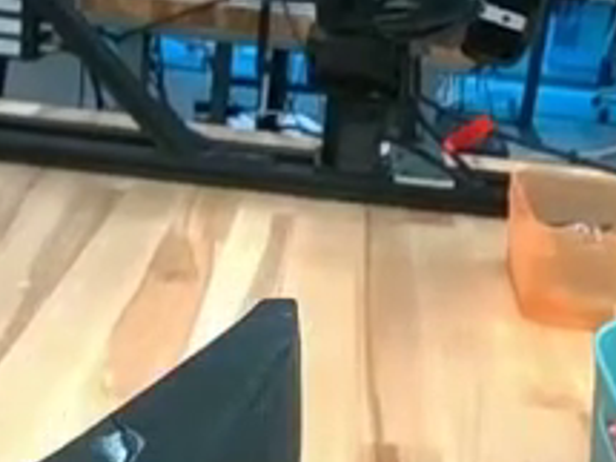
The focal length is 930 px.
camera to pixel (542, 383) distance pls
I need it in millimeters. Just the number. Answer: 509
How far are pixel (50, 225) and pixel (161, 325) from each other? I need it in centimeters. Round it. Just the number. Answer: 16
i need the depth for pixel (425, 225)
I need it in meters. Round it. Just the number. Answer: 0.74
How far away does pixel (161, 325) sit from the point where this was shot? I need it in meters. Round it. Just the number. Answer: 0.54
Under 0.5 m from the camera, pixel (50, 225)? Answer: Nope.
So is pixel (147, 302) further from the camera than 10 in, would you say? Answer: Yep.
